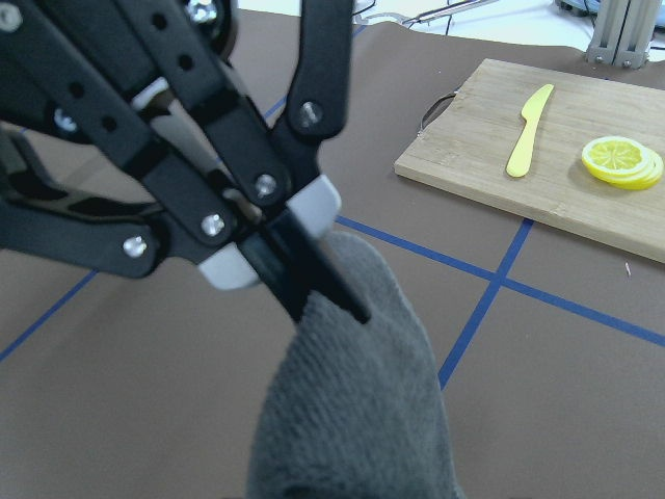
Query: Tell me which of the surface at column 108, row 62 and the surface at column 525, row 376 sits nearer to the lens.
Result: The surface at column 108, row 62, by the look of it.
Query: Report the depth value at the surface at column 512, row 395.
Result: That's 37.5cm.
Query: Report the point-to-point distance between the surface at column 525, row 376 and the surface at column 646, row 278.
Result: The distance is about 14.6cm.
